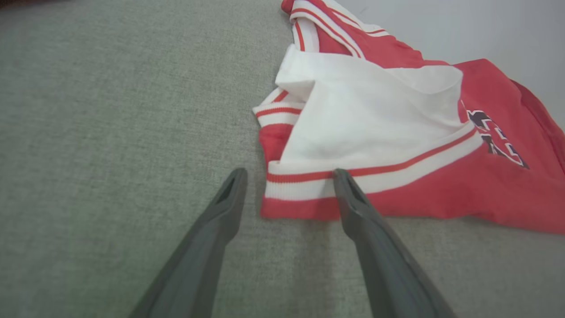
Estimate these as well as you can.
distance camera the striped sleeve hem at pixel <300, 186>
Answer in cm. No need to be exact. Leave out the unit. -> 10
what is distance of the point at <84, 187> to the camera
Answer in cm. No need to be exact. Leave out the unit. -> 8
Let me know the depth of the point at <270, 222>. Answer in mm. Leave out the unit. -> 100
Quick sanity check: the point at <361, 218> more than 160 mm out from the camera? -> no
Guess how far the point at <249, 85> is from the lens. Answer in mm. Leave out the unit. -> 142
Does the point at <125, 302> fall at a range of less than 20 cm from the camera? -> yes
